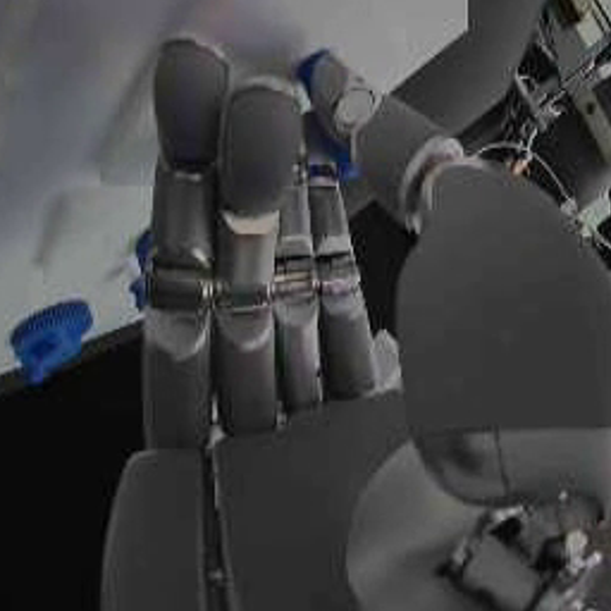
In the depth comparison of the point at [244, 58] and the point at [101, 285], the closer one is the point at [244, 58].
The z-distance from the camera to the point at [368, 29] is 11.7 centimetres.
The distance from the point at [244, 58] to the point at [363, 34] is 6.0 centimetres.
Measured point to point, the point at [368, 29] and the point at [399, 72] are 6.7 centimetres apart.
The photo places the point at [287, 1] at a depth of 8.3 centimetres.
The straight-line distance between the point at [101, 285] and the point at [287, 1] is 19.1 centimetres.
